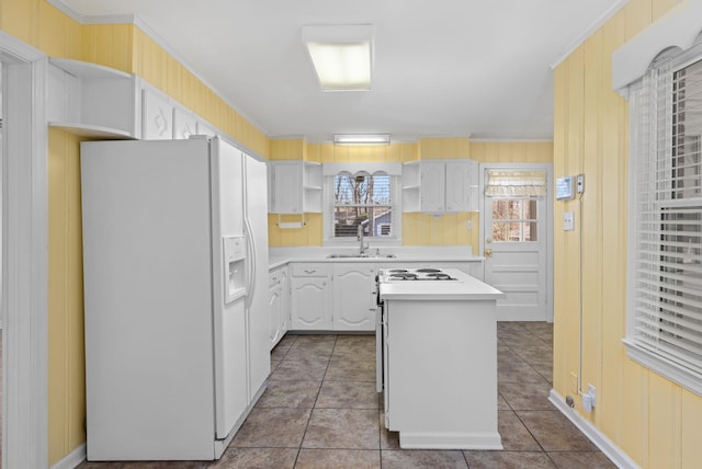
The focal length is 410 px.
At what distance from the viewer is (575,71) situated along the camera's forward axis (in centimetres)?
269

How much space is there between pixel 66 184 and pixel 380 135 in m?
3.52

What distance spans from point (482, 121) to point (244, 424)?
12.8ft

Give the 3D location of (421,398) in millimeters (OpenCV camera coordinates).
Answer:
(422, 979, 2422)

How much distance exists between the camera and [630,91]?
2.05m

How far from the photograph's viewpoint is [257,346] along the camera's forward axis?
294 cm

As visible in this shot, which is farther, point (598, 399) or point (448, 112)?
point (448, 112)

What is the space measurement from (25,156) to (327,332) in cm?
363

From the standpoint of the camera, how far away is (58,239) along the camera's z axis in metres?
2.16

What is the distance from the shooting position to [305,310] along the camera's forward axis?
16.2 feet

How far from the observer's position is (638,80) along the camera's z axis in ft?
6.51

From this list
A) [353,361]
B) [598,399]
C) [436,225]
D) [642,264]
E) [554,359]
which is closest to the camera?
[642,264]

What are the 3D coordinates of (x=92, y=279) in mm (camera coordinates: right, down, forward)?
(-1444, 254, 2268)

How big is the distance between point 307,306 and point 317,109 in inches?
90.5

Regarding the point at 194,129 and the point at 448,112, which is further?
the point at 448,112

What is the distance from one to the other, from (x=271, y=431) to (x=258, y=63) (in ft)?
8.44

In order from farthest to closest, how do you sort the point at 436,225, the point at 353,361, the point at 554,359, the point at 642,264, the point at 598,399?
the point at 436,225 > the point at 353,361 > the point at 554,359 > the point at 598,399 > the point at 642,264

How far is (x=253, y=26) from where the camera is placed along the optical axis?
247cm

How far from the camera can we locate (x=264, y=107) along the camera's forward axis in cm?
410

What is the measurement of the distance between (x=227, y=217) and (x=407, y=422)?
1.63 meters

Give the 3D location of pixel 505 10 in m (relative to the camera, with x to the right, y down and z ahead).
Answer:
(0.87, -1.27, 2.30)

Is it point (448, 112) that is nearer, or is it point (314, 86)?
point (314, 86)

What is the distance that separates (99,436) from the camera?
88.4 inches
